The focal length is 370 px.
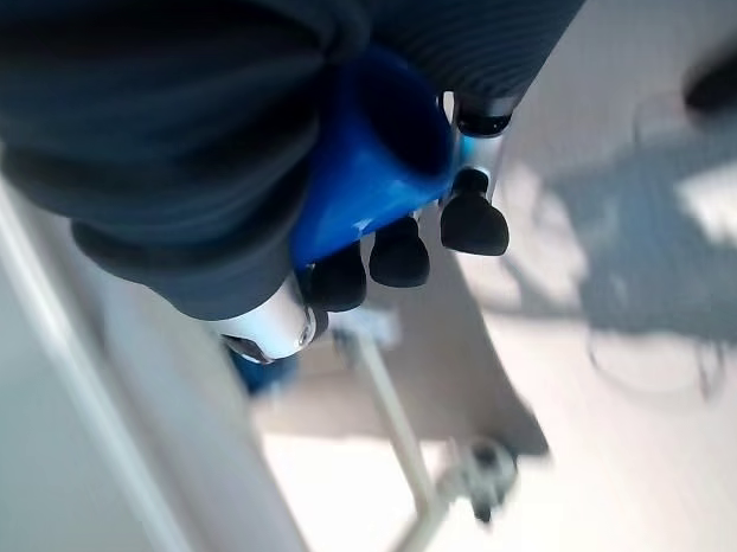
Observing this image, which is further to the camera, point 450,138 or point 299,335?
point 299,335

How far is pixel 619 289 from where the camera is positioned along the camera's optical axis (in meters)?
0.507

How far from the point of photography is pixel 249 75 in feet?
0.161

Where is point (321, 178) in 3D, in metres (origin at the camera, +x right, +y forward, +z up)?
(-0.010, 0.083, 0.021)

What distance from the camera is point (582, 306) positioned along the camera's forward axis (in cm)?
52.8

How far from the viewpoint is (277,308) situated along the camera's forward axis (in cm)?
9.8

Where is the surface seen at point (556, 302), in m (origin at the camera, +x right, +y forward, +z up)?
(0.264, 0.541, -0.038)

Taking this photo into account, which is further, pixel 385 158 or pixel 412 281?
pixel 412 281

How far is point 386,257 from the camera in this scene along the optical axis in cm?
13.8

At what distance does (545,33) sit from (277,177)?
0.206ft

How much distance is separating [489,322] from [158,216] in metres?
0.580

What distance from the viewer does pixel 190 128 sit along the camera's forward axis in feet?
0.161

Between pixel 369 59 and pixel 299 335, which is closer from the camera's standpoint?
pixel 369 59

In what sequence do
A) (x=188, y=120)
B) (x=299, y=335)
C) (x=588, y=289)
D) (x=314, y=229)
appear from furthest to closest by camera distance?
(x=588, y=289) → (x=299, y=335) → (x=314, y=229) → (x=188, y=120)

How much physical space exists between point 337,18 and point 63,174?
0.043 m

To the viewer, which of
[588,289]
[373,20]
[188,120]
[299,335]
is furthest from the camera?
[588,289]

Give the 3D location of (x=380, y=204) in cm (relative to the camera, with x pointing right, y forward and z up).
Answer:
(0.3, 8.5, 1.6)

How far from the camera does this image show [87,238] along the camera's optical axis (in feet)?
0.208

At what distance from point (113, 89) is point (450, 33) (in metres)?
0.063

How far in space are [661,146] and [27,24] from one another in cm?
56.2

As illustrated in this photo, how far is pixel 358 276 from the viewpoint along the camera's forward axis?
12.6 centimetres

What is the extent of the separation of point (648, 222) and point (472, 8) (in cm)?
51.3

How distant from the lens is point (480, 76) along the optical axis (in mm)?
91
